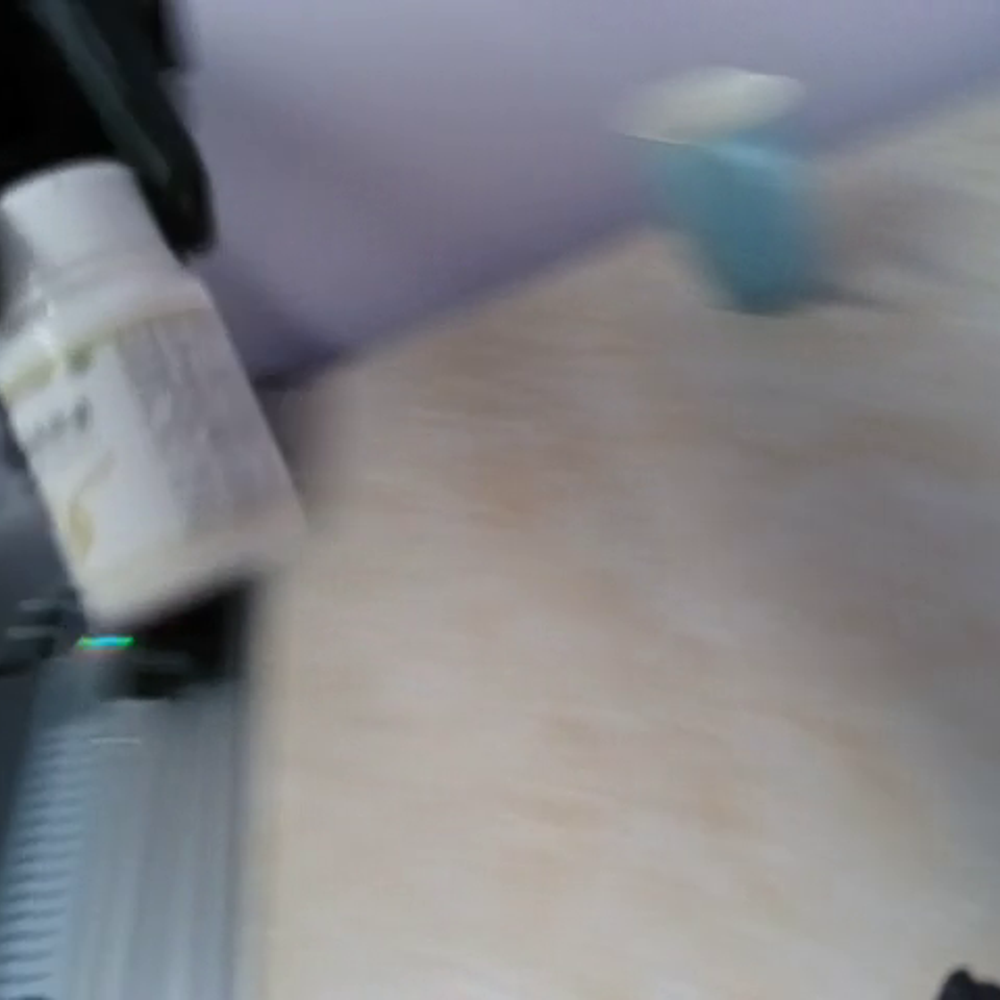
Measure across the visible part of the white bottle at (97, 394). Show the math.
Real size: about 3.1 cm
Edges: (16, 429), (227, 340)
Size in pixels = sqrt((227 - 16)^2 + (429 - 340)^2) = 229 px
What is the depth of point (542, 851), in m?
0.36
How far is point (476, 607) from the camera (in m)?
0.48
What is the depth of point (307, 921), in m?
0.38
